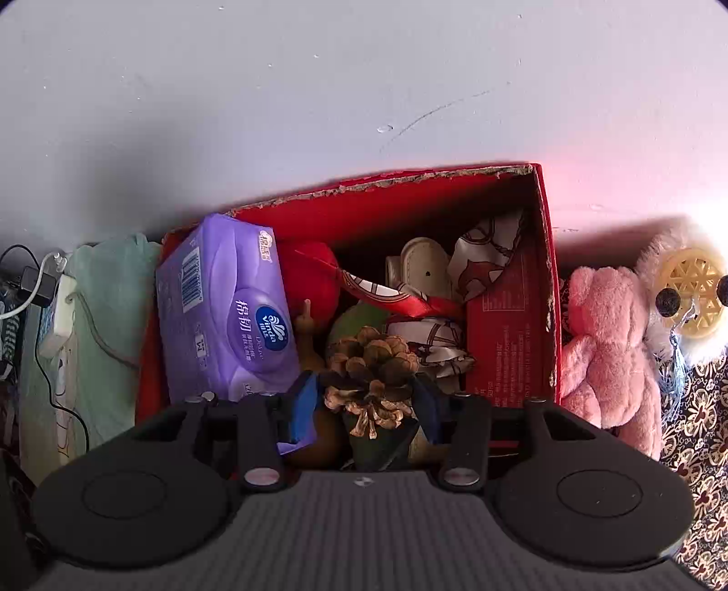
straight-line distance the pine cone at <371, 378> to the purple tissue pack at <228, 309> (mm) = 90
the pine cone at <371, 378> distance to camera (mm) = 132
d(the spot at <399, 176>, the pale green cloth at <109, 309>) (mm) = 301
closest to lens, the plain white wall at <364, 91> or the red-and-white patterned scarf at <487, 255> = plain white wall
